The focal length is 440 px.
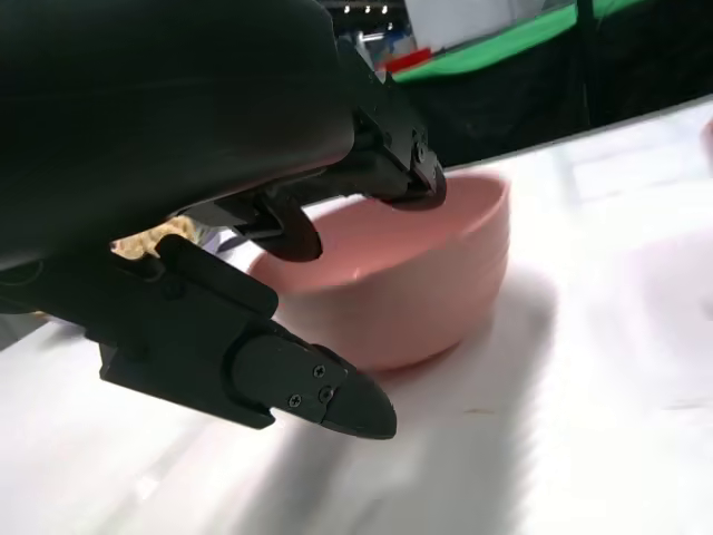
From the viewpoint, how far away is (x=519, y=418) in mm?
143

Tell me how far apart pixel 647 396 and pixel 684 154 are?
0.262 m

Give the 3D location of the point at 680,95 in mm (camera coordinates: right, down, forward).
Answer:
(466, -254, 642)

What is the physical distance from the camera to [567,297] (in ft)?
0.654

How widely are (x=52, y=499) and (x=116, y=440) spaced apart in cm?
3.4

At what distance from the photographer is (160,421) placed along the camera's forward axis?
0.229m

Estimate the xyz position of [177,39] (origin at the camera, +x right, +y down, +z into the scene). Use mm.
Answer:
(-26, -32, 60)

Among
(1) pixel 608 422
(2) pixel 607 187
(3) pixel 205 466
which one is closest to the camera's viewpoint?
(1) pixel 608 422

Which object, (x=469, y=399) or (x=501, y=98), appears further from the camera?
(x=501, y=98)

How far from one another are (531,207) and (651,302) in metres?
0.155

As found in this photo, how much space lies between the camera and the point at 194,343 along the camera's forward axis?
89 millimetres

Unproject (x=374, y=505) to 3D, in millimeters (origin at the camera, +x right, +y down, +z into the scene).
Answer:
(4, 73, 134)

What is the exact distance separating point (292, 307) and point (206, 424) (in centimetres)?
9.8

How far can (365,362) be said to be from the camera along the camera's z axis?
16.9 centimetres

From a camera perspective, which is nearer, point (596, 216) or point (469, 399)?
point (469, 399)

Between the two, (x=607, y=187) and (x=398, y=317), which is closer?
(x=398, y=317)

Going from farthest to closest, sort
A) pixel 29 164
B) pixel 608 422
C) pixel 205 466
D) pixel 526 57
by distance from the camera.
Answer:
pixel 526 57
pixel 205 466
pixel 608 422
pixel 29 164

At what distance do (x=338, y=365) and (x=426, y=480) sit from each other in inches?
2.13

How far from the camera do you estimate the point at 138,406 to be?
9.97 inches

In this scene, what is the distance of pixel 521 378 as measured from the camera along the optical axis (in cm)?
16.0

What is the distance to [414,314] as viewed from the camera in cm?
15.5

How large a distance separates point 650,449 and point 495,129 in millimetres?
693

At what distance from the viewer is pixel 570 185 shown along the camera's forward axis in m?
0.337
